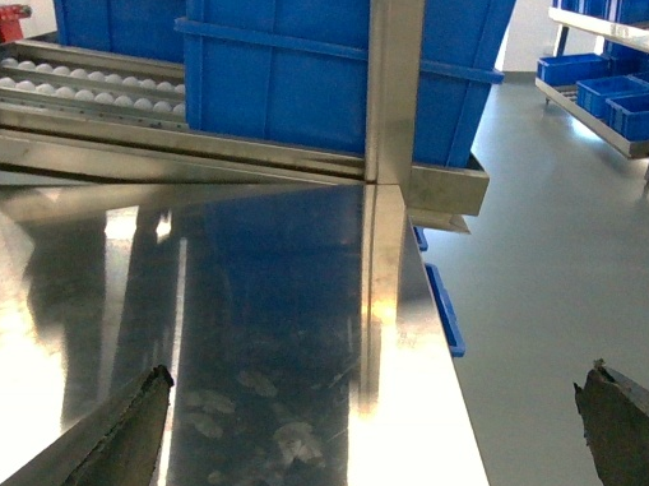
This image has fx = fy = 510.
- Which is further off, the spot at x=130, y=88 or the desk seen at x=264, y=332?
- Looks like the spot at x=130, y=88.
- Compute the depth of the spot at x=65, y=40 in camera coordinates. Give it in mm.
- The depth is 1193 mm.
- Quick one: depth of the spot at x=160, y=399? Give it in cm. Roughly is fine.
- I'd estimate 10 cm.
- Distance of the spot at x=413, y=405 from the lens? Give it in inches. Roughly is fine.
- 15 in from the camera.
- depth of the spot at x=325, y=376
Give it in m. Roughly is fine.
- Roughly 0.40 m.
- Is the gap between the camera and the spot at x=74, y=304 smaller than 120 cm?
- yes
